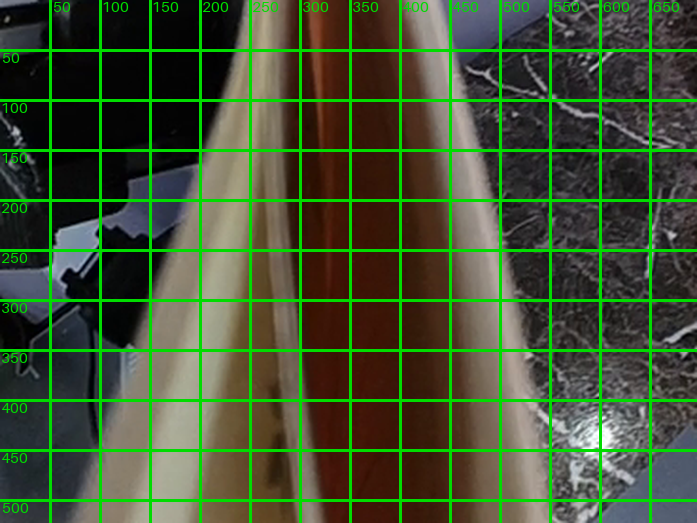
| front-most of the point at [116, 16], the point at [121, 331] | the point at [116, 16] |
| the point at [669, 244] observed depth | 43.0 centimetres |
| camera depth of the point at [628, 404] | 37.6 centimetres |
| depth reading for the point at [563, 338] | 42.9 centimetres |
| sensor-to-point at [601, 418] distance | 37.9 centimetres |
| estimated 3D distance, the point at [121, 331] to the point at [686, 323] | 42.5 centimetres |
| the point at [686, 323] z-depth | 38.7 centimetres |
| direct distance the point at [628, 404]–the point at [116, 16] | 35.7 centimetres |
